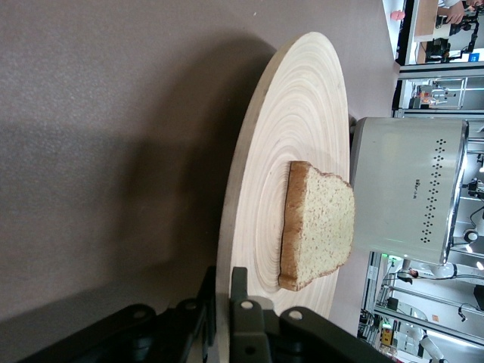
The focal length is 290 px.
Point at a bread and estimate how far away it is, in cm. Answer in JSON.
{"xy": [321, 222], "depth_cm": 27.8}
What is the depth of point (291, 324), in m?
0.105
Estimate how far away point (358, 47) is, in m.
0.518
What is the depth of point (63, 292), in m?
0.119
